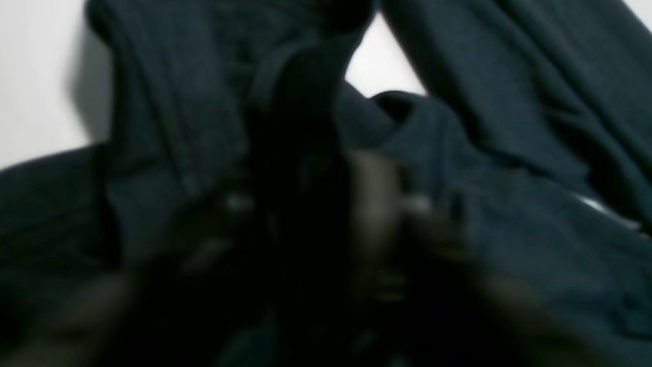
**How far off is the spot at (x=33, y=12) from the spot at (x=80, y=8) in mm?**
~11 mm

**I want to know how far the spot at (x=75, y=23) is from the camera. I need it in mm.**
~106 mm

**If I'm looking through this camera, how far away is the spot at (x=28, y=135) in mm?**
~97 mm

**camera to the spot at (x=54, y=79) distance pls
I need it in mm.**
~102 mm

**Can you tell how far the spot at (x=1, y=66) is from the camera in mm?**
~98 mm

